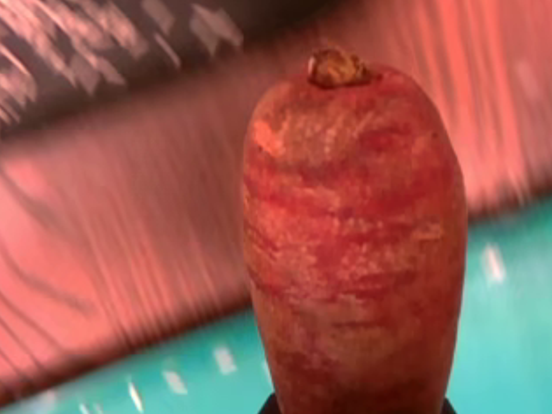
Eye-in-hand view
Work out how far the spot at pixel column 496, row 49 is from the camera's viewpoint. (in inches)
The camera is 7.2in from the spot at pixel column 496, row 49.
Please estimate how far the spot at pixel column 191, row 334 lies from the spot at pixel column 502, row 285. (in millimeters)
Around 116mm.
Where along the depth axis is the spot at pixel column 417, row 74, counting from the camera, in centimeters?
18.8cm.
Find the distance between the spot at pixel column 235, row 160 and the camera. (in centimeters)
Approximately 19.9cm.
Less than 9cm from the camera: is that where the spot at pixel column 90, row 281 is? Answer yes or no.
no
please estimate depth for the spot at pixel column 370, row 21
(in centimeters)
It's 18.5cm away.
